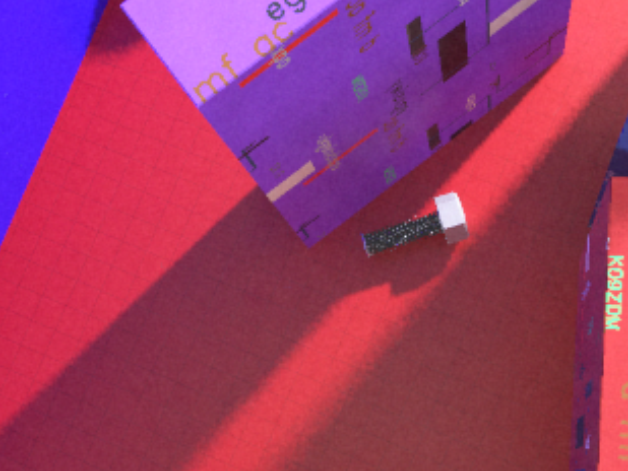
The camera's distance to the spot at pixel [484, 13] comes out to sixty-four centimetres.
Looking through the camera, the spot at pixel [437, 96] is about seventy-one centimetres away.
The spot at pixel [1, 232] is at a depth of eighty-three centimetres.
